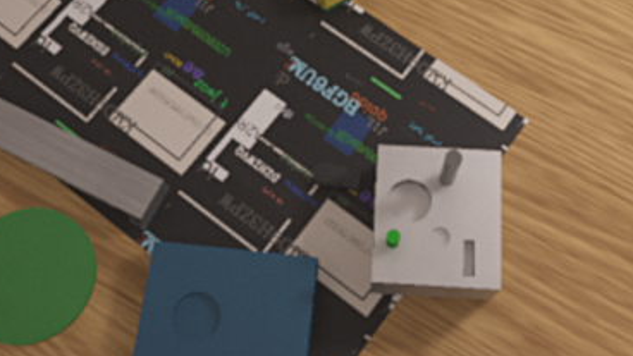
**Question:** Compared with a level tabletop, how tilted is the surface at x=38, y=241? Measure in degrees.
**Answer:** 0

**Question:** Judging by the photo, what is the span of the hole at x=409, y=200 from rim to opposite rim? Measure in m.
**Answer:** 0.03

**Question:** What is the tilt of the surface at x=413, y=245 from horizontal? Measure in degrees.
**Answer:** 0

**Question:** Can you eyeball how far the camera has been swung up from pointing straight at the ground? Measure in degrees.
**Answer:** 16

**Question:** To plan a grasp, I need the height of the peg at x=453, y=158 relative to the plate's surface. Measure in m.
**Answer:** 0.05

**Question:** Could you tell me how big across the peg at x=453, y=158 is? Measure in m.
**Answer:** 0.01

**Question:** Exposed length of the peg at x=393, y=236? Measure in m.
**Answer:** 0.02

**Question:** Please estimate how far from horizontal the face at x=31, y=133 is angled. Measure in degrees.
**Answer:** 0

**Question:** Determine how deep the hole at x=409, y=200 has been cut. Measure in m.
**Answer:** 0.01

